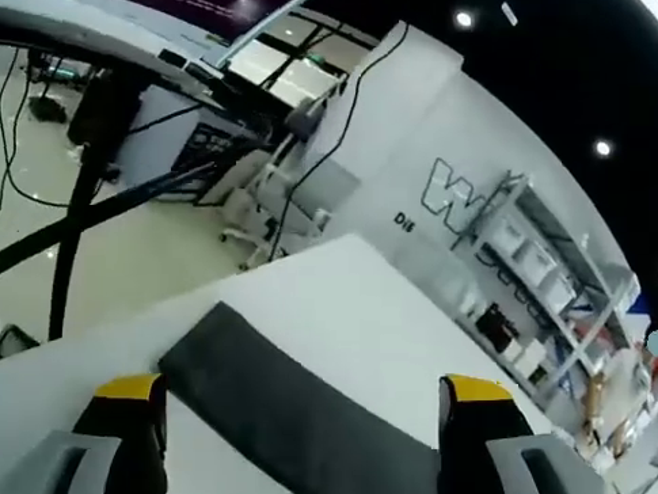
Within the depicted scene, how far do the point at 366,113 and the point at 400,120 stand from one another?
0.30 metres

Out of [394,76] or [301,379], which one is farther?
[394,76]

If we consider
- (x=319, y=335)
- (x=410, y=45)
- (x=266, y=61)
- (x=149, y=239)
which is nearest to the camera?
(x=319, y=335)

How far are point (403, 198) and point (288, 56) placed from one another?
2.33 metres

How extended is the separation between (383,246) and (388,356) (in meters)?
2.31

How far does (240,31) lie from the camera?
0.14 metres

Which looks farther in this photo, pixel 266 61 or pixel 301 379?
pixel 266 61

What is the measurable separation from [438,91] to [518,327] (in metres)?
2.39

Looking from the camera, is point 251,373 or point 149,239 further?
point 149,239

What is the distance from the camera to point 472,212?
2422 millimetres

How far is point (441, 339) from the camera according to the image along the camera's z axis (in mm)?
615

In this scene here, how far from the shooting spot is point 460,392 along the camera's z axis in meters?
0.09

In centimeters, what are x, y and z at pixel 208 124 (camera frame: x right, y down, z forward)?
(-73.9, -77.3, 156.9)

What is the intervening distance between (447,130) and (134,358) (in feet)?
9.23

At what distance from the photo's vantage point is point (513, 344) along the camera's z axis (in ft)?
6.33

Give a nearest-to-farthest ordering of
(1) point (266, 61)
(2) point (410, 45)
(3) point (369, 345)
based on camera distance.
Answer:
1. (3) point (369, 345)
2. (2) point (410, 45)
3. (1) point (266, 61)

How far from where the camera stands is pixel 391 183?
254.3 cm

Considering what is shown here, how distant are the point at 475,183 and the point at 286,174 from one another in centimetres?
170.4

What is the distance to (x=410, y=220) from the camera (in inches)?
100.29

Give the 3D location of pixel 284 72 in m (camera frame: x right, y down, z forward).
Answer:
(-0.514, -2.158, 3.067)

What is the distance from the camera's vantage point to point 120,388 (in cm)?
7.2

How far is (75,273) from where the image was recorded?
845 mm

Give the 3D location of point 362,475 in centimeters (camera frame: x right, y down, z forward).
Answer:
(2.6, 15.3, 14.8)
